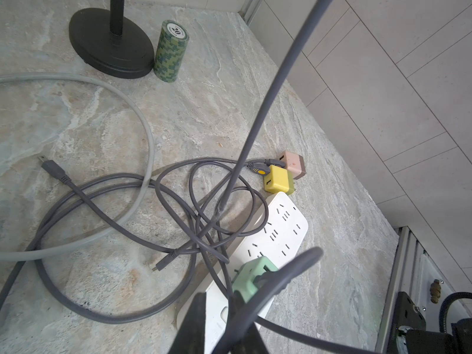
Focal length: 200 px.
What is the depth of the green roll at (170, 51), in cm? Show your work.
True size ≈ 3.9 cm
Endpoints: (157, 48), (183, 54)
Size in pixels = √((183 − 157)² + (54 − 48)²) = 27 px
Distance from the camera = focal length × true size ÷ size in pixels = 200 × 3.9 ÷ 27 = 28.9 cm
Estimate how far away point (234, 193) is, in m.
0.299
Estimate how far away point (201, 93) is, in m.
0.349
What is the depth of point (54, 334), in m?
0.158
